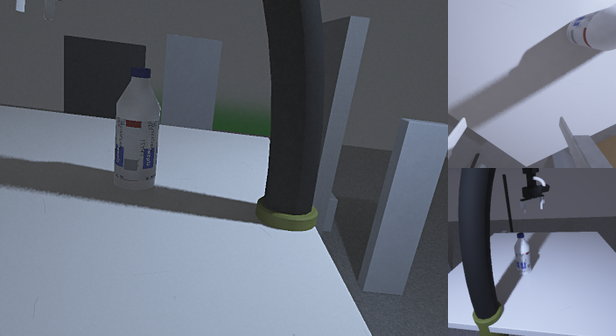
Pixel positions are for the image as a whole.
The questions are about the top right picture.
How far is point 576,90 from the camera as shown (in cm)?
38.1

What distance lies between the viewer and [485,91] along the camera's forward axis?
374 millimetres

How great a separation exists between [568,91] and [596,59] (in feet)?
0.411

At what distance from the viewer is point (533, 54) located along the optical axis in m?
0.325

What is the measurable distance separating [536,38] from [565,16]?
0.289ft

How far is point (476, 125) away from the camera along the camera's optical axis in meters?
0.442

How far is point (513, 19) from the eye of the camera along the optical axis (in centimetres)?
28.4

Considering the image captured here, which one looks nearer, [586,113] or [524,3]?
[524,3]

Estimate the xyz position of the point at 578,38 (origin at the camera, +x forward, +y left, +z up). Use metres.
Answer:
(0.241, -0.097, 0.097)

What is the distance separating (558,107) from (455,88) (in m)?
0.384

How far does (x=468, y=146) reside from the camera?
176.4 centimetres

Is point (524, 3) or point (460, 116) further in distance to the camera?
point (460, 116)

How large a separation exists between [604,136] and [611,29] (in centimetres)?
196.8

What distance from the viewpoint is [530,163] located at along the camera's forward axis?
55.9 cm

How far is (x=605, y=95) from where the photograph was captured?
0.391m

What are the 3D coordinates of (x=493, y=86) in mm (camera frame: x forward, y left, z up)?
(367, 137, -9)
